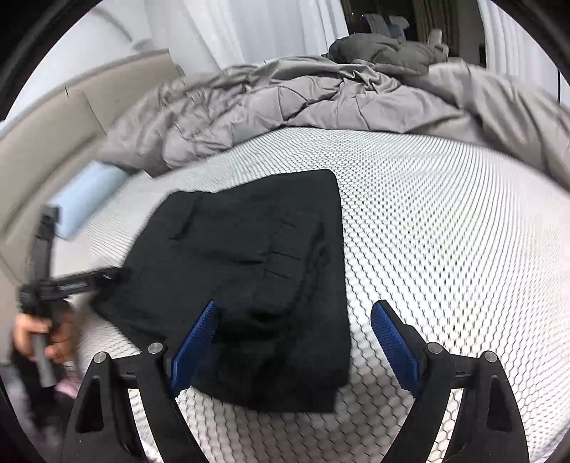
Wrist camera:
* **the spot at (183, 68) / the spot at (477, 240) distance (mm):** 2464
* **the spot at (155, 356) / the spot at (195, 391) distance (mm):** 134
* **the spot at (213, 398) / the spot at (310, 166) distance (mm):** 383
